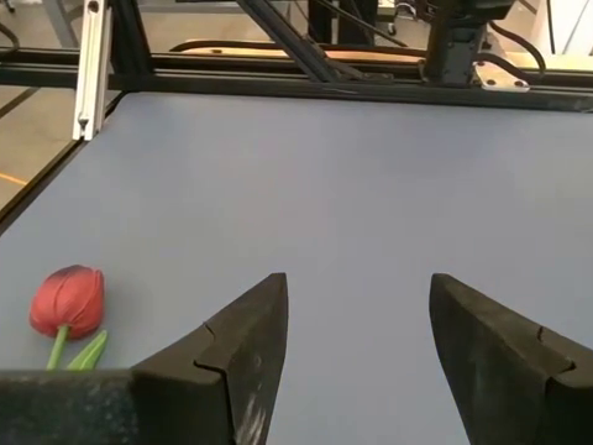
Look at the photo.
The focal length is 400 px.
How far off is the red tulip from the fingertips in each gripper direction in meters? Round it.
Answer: left 0.15 / down 0.07 / forward 0.09
